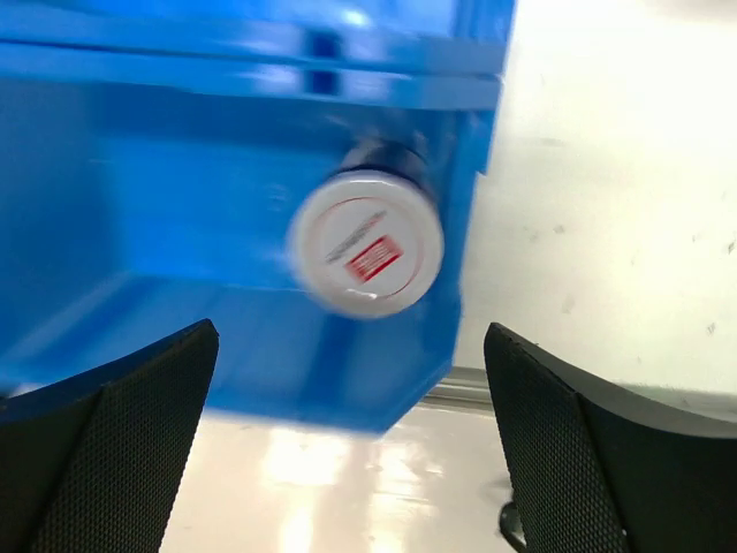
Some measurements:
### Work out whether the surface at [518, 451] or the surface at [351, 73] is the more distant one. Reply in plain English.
The surface at [351, 73] is more distant.

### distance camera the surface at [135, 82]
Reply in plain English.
15.2cm.

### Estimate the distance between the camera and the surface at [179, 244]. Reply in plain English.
About 29.9cm.

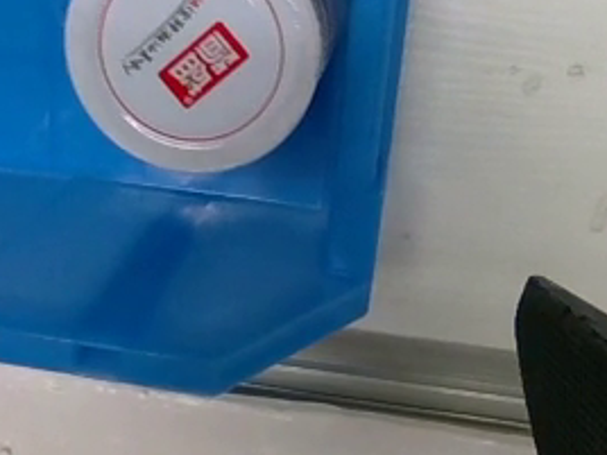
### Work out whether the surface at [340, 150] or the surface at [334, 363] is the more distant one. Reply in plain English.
The surface at [334, 363] is more distant.

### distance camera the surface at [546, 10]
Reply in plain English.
28.5cm.

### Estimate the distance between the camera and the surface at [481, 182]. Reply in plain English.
About 30.9cm.

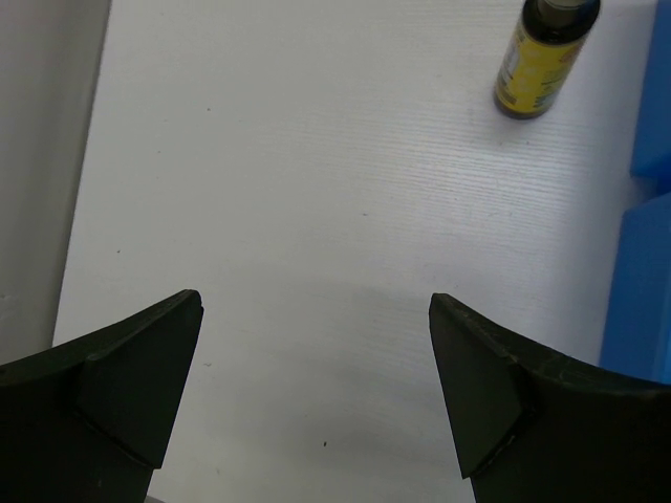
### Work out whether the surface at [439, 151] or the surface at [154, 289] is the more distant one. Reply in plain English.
The surface at [154, 289] is more distant.

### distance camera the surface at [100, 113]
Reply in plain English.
42.2cm.

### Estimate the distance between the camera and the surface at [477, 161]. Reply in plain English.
About 31.5cm.

